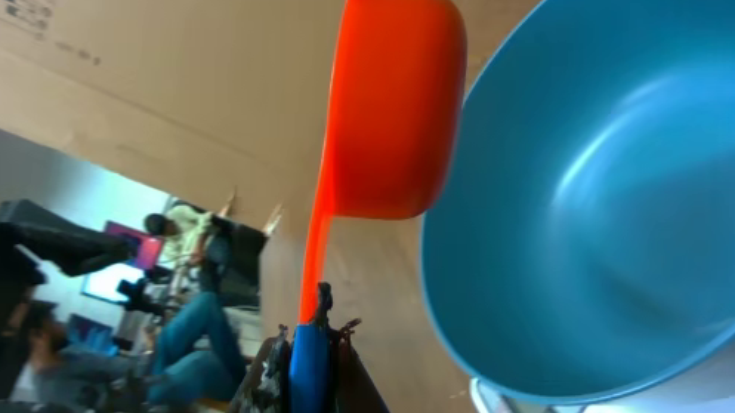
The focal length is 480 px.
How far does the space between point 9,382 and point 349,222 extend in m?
0.418

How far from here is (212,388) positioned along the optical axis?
2.088 meters

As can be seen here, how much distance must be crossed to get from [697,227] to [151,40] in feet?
2.886

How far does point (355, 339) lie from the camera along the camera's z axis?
0.499 m

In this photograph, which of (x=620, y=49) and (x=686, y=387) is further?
(x=620, y=49)

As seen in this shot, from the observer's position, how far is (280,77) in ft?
2.984

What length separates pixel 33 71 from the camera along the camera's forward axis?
0.829m

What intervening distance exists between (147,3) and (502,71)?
77.8 centimetres

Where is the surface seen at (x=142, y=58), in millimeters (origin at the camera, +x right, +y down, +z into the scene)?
(-418, -275, 846)

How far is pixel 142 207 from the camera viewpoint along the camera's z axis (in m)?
3.608

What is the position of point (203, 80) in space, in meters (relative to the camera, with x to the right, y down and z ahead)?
(-0.314, -0.240, 0.884)

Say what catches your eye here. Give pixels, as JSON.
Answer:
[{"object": "scoop", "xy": [388, 101]}]

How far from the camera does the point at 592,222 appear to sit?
0.232 m

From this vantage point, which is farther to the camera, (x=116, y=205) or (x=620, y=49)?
(x=116, y=205)

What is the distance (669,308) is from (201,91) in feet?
2.844

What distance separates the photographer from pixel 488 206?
0.252 m

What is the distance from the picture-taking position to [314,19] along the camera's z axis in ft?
2.843

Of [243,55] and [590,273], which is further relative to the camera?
[243,55]
